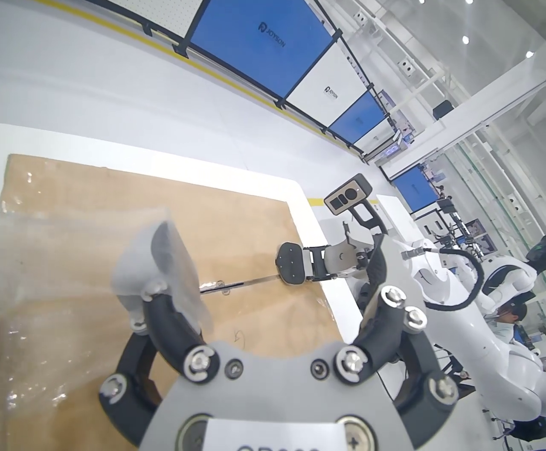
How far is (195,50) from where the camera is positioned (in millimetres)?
1875

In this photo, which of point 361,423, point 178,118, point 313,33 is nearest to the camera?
point 361,423

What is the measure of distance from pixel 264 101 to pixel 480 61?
5109mm

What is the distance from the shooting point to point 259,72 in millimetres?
2322

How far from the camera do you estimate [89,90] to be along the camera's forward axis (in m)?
1.03

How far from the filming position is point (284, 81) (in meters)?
2.56

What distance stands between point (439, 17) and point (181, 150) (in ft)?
22.10

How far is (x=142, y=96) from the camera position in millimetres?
1273

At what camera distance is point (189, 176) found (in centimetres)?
44.2

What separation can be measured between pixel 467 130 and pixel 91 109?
5956 mm

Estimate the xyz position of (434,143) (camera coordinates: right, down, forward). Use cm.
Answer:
(358.5, -188.2, 448.7)

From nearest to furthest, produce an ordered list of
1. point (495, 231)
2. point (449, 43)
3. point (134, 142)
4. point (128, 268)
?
1. point (128, 268)
2. point (134, 142)
3. point (449, 43)
4. point (495, 231)

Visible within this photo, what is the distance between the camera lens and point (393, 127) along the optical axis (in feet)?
14.49

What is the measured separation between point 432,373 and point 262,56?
9.315 feet

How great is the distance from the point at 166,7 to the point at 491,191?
7.21 m

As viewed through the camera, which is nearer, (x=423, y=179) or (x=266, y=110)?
(x=266, y=110)

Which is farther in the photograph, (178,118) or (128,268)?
(178,118)

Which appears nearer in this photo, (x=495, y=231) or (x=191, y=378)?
(x=191, y=378)

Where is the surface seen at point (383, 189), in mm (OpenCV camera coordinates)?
(2467, -846, 4681)

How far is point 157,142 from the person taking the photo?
3.898 ft

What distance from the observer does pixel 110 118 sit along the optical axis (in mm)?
1048

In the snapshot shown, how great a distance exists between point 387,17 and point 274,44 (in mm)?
5038

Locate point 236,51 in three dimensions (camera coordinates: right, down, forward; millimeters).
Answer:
(-423, -1803, 2019)
